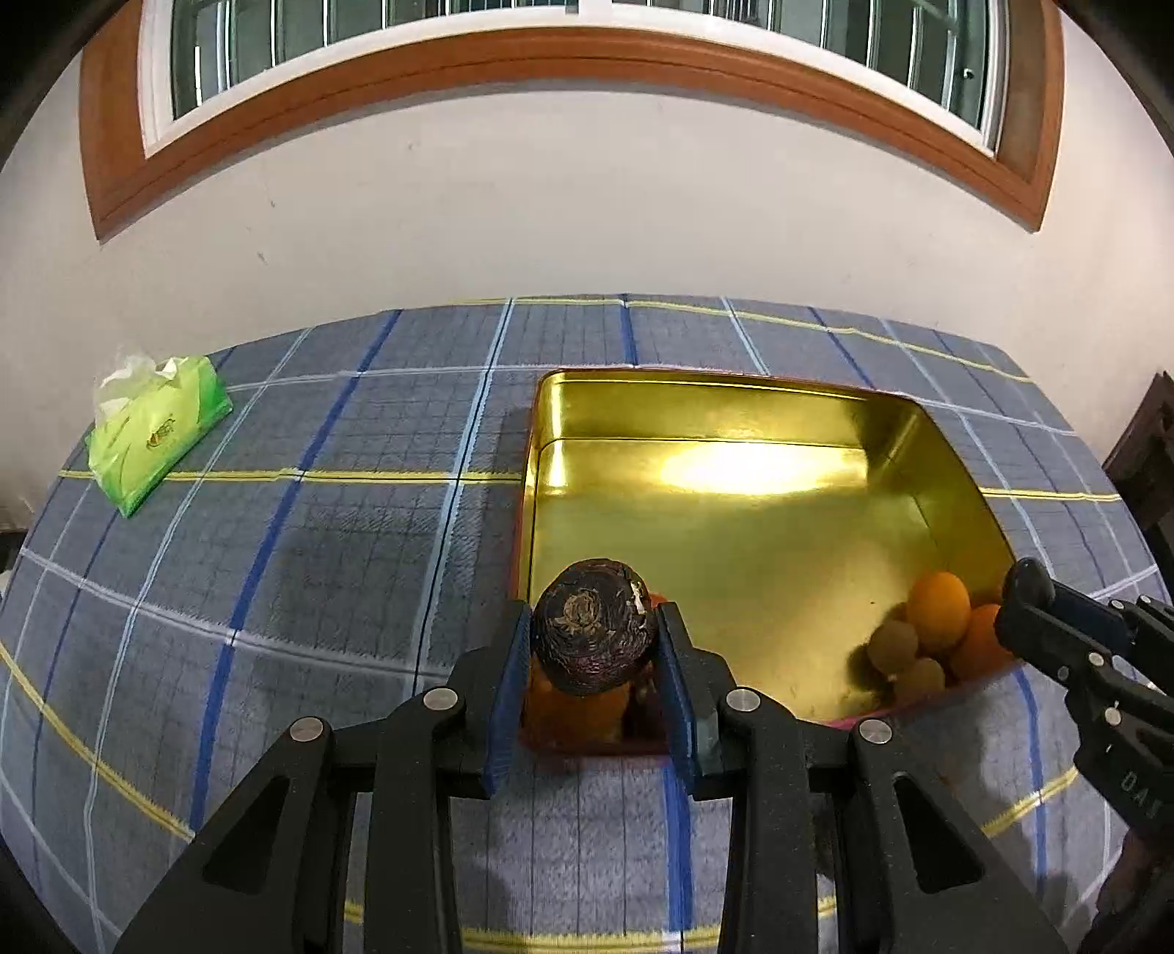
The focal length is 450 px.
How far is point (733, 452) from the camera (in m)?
0.254
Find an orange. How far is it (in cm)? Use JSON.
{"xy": [939, 601], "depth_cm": 15.6}
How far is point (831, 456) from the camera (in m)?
0.256
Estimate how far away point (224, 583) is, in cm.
18.4
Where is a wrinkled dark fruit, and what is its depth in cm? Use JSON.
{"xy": [593, 630], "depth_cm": 10.6}
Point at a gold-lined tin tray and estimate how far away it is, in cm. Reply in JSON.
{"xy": [789, 511], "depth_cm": 22.7}
